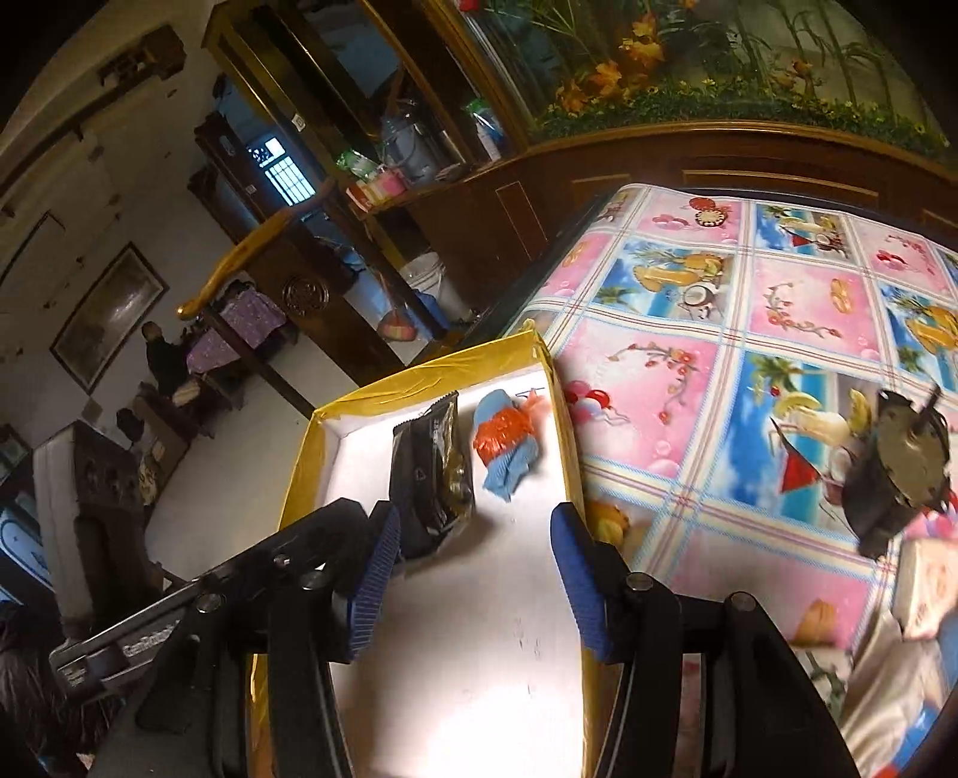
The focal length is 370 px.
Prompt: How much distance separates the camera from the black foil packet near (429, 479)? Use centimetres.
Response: 24 cm

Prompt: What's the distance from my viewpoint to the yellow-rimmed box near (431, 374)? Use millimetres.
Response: 309 mm

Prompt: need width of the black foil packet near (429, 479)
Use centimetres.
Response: 6 cm

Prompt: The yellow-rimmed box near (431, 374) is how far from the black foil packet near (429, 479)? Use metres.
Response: 0.11 m

